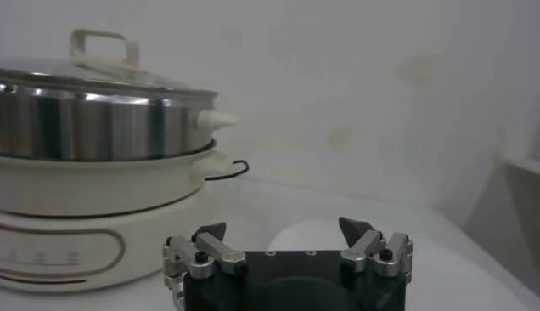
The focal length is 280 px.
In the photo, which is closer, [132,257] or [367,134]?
[132,257]

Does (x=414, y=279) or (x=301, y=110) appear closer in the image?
(x=414, y=279)

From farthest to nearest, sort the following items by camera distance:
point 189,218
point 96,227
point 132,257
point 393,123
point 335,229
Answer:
point 393,123 → point 335,229 → point 189,218 → point 132,257 → point 96,227

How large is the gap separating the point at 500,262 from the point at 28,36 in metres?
1.377

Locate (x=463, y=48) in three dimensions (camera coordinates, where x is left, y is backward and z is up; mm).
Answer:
(-438, -630, 243)

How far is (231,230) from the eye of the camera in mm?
463

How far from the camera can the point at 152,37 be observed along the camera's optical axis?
0.714 meters

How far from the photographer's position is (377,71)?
2.162ft

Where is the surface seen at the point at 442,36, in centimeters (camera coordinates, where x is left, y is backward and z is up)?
(-39.1, -63.0, 26.9)

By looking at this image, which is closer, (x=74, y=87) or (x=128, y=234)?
(x=74, y=87)

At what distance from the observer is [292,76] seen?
684 millimetres

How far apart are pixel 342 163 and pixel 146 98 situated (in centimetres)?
53.6

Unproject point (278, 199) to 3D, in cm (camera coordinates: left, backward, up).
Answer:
(-2.0, -62.4, -9.8)

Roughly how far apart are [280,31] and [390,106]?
31.8 cm

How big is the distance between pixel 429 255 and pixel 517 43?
0.531 meters

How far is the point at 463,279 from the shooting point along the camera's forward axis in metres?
0.385

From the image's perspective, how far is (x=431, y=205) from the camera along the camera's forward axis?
2.299 feet

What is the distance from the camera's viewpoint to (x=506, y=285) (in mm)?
384

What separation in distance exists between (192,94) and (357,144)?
484 millimetres

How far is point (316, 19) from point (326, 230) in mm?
477

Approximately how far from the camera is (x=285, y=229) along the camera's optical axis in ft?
1.477

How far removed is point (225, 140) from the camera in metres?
0.729

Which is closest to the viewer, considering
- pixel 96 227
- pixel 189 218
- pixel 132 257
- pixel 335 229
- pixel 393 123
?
pixel 96 227
